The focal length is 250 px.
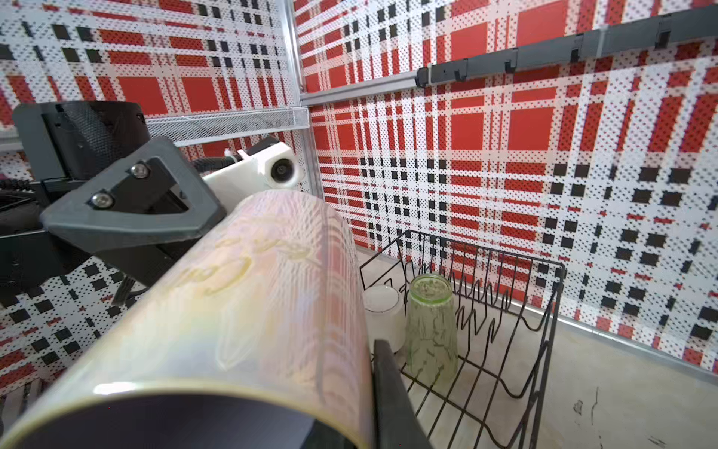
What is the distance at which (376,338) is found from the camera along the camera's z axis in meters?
0.421

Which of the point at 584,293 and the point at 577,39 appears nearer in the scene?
the point at 577,39

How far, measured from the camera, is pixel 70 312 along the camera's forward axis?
52.0cm

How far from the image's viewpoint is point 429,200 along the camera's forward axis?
0.663 meters

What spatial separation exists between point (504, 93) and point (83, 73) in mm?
799

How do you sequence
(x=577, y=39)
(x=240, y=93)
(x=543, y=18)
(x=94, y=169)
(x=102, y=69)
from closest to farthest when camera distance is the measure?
(x=94, y=169) → (x=577, y=39) → (x=543, y=18) → (x=102, y=69) → (x=240, y=93)

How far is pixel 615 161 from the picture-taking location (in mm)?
404

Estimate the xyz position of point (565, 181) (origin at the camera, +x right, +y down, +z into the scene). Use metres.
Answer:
(0.366, -0.064, 0.457)

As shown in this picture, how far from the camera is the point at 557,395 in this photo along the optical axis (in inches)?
14.68

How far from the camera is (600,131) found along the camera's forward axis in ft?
1.319

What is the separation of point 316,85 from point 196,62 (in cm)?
30.6

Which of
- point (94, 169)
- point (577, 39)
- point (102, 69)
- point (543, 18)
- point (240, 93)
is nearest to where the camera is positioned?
point (94, 169)

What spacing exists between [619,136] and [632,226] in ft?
0.476

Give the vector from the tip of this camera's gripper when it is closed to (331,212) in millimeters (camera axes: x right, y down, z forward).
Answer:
(-14, -53, 24)

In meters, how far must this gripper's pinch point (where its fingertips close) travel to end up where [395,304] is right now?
0.342

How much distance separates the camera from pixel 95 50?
0.486 metres

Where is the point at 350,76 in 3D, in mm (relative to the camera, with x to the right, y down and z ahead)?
(-35, -358, 674)

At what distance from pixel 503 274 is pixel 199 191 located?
649mm

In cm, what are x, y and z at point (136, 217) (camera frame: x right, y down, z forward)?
(-10.6, -0.1, 11.7)

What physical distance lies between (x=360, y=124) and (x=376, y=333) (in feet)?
1.705

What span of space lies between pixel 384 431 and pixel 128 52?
77.0cm

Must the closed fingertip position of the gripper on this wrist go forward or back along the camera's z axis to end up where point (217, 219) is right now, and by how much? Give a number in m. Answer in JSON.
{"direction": "forward", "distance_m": 0.019}

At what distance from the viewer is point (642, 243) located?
418 millimetres

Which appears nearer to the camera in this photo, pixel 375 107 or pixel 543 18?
pixel 543 18

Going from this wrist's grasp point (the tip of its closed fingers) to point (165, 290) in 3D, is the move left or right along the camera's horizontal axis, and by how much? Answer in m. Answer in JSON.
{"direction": "left", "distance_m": 0.051}

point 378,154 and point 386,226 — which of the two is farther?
point 386,226

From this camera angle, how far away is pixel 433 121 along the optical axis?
1.883ft
